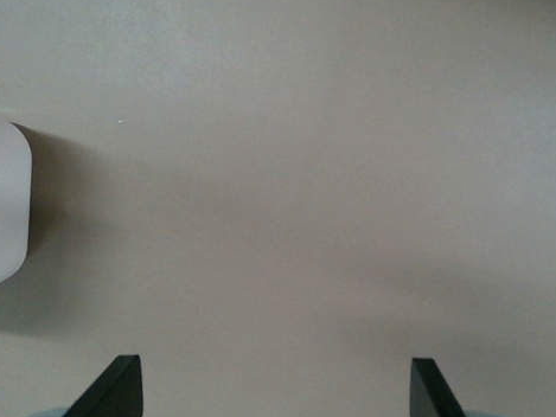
How far would I have to move to get from the point at [185, 100] to the point at [410, 177] in a straight line in centimeters? Digits only.

27.5

How far do you reckon the point at [489, 143] is from the point at [108, 300] in centimeters? Digits only.

49.5

How far off is the point at [108, 300] from whoever took this picture in centimeters? Digits only.

58.2

In this photo, does the point at [185, 100] lie less than 23cm from the point the shot was taken from? Write 1 for yes and 0 for no.

0

From the viewpoint of this shot, is the point at [166, 383] under 30cm away? Write 1 for yes and 0 for no.

0

